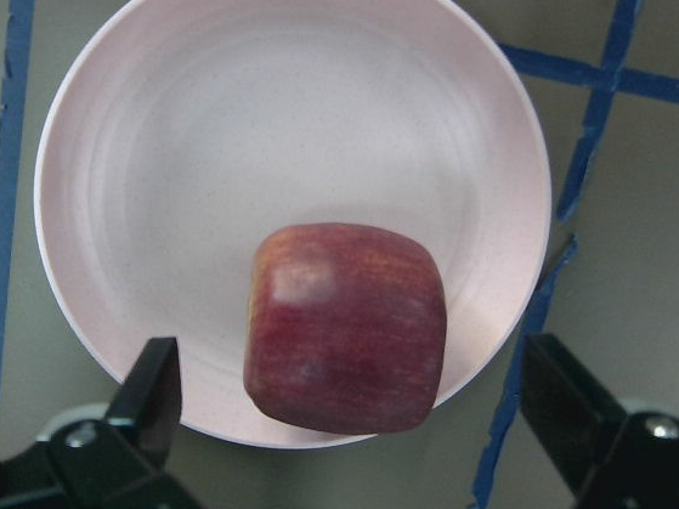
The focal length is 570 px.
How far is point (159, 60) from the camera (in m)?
0.22
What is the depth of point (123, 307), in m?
0.24
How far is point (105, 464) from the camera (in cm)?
9.2
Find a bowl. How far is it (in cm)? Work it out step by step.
Pixel: (277, 86)
Edges: (56, 298), (525, 92)
Apparent size = √((525 - 56)² + (298 - 92)²) = 512 px
Actual size ≈ 19.3 cm
Distance = focal length · actual size / apparent size = 570 · 19.3 / 512 = 21.5 cm
